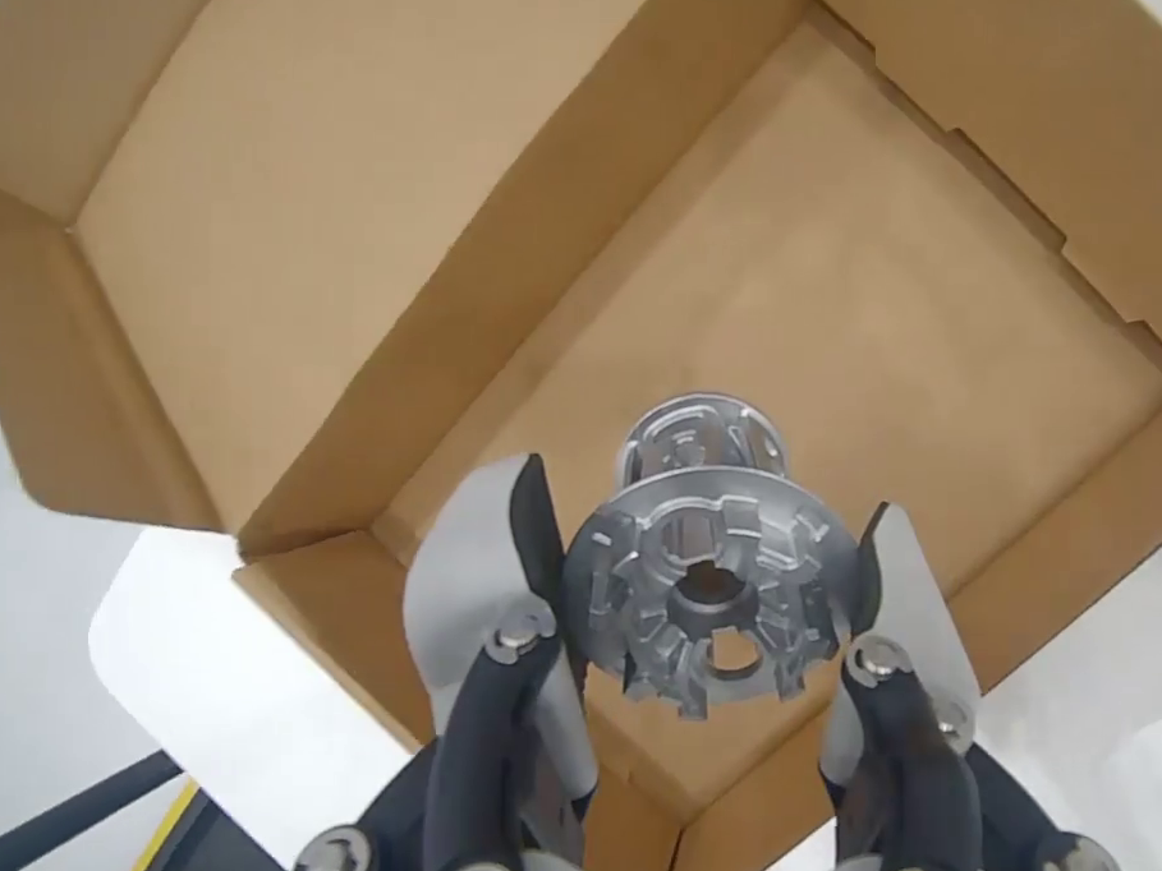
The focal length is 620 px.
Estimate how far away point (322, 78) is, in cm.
22.3
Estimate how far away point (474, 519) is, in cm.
11.2
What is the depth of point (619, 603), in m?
0.12
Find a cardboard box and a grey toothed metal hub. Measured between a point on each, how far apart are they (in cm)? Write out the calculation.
Cardboard box: at (338, 174), depth ≈ 21.7 cm
Grey toothed metal hub: at (707, 586), depth ≈ 12.7 cm
Offset in the image plane ≈ 19.0 cm
Depth offset = 21.7 - 12.7 = 9.0 cm
Straight-line distance = √(offset in the image plane² + depth offset²) = √(19.0² + 9.0²) = 21.0 cm
